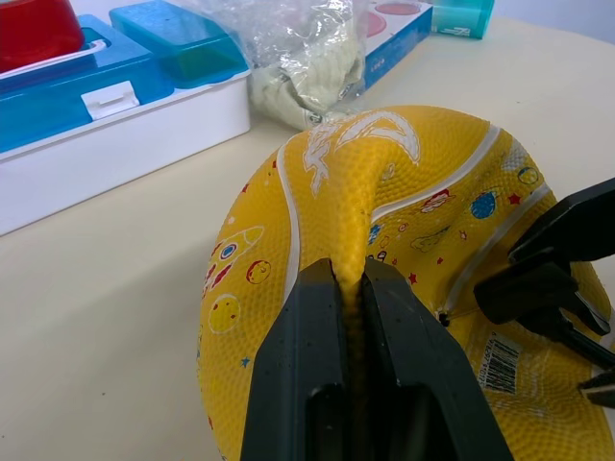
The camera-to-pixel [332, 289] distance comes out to 0.07 metres.
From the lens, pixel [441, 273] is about 0.18 metres away.
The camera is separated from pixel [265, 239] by 0.13 metres.
